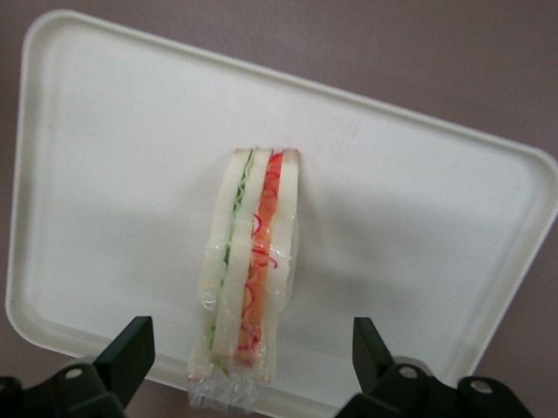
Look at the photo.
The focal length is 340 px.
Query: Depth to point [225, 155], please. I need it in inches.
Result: 9.7 inches.
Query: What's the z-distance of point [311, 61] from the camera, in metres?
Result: 0.227 metres.
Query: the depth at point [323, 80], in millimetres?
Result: 229 millimetres.
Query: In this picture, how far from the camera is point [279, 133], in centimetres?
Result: 24.0 centimetres.
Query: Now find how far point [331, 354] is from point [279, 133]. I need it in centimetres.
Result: 18.5 centimetres.
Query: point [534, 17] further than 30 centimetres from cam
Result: Nope.
